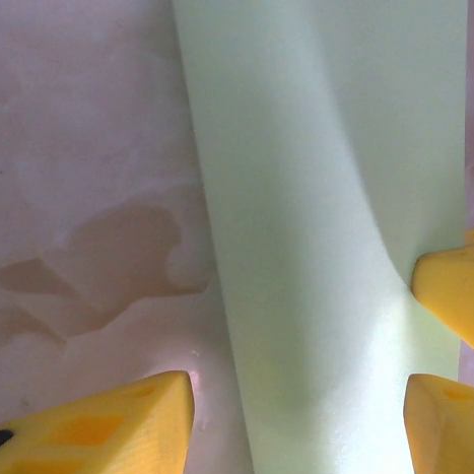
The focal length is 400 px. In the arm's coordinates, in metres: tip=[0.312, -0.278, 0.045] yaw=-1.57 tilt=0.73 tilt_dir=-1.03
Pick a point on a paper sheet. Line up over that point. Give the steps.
Paper sheet: pixel (328, 104)
Where the gripper would land: (238, 355)
Offset right in the picture ≈ 0.024 m
Offset up in the picture ≈ 0.073 m
Picture right, in the arm's axes = (cos(yaw), sin(yaw)) = (cos(-1.57), sin(-1.57)) = (0.001, -1.000)
Picture up, in the arm's axes = (-sin(yaw), cos(yaw)) = (1.000, 0.001)
Move = offset right × picture right + offset up × picture up = 0.024 × (0.001, -1.000) + 0.073 × (1.000, 0.001) = (0.073, -0.024) m
Goal = tip + move = (0.312, -0.278) + (0.073, -0.024) = (0.385, -0.302) m
Distance to move = √(0.073² + (-0.024)²) = 0.077 m
Lined up to begin with (within 0.02 m)? 0.077 ≥ 0.02, so no
